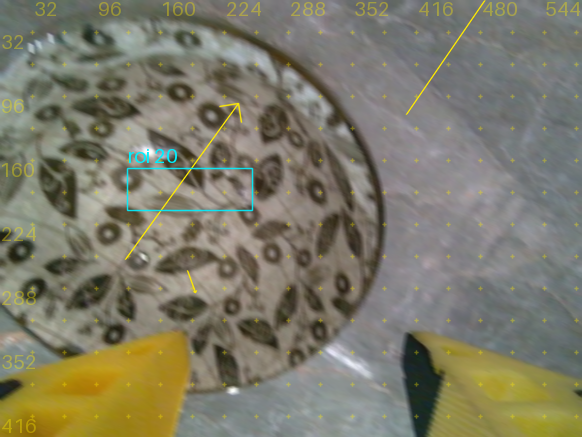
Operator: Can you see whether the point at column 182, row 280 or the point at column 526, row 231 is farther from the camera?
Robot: My answer is the point at column 526, row 231.
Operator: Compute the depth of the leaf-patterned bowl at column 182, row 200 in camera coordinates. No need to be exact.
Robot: That's 14 centimeters.
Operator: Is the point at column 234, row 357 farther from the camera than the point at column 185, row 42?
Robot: Yep
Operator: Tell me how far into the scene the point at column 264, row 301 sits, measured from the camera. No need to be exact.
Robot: The depth is 14 centimeters.
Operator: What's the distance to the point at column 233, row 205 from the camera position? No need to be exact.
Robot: The depth is 15 centimeters.
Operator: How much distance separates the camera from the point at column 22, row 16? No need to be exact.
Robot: That's 15 centimeters.
